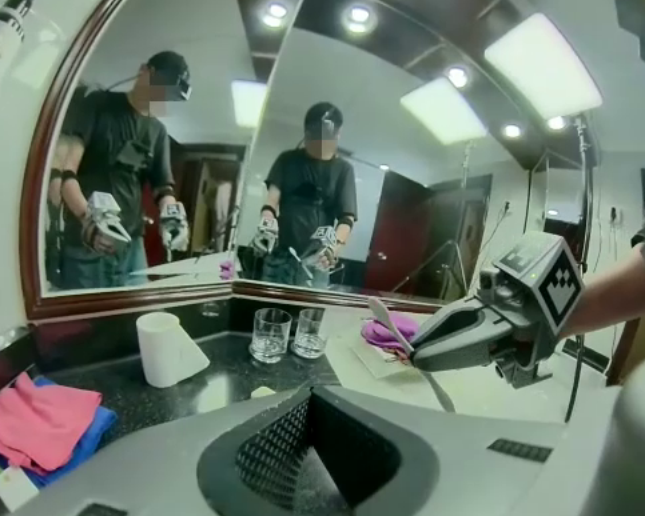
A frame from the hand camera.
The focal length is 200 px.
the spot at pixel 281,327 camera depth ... 37 cm
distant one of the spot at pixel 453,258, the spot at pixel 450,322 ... The spot at pixel 453,258
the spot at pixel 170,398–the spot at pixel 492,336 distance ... 41 cm
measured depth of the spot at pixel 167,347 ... 23 cm
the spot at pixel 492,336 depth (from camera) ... 14 cm
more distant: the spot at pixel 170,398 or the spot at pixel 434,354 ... The spot at pixel 170,398
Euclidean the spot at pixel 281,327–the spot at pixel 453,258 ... 102 cm
